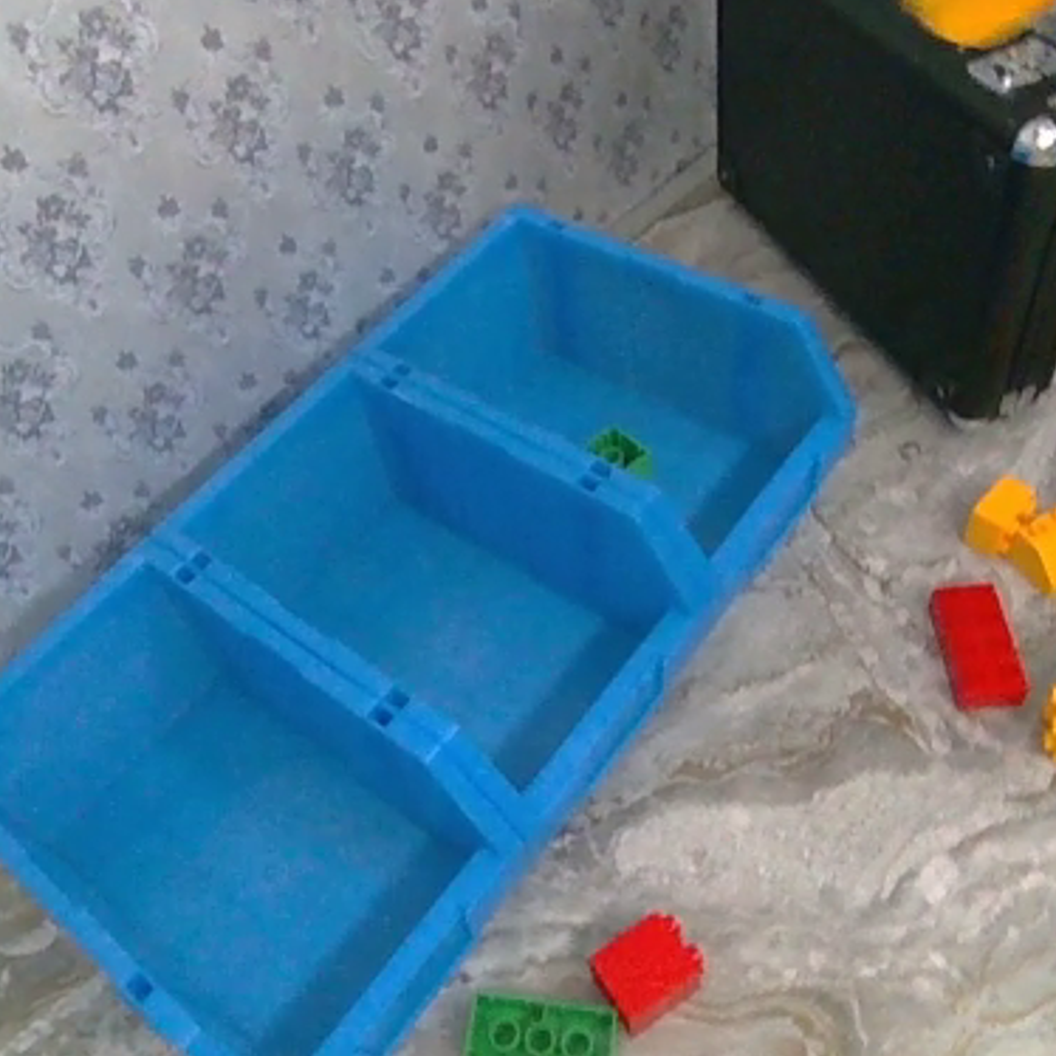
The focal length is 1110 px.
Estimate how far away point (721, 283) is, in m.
0.620
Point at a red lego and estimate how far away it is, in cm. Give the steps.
Location: (648, 967)
Opposite edges: (610, 998), (684, 942)
Apparent span = √((684 − 610)² + (998 − 942)²) = 93 px
True span ≈ 4.0 cm
Depth = focal length × true span ÷ apparent span = 1110 × 4.0 ÷ 93 = 47.7 cm
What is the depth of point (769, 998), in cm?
49.3
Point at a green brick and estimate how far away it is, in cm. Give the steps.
Location: (535, 1040)
Opposite edges: (470, 1029), (615, 1052)
Apparent span = √((615 − 470)² + (1052 − 1029)²) = 147 px
True span ≈ 6.4 cm
Depth = focal length × true span ÷ apparent span = 1110 × 6.4 ÷ 147 = 48.3 cm
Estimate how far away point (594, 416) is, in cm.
71.8
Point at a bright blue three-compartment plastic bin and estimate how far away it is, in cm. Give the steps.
Location: (278, 763)
Opposite edges: (103, 963), (679, 268)
Apparent span = √((679 − 103)² + (963 − 268)²) = 903 px
True span ≈ 45.5 cm
Depth = focal length × true span ÷ apparent span = 1110 × 45.5 ÷ 903 = 55.9 cm
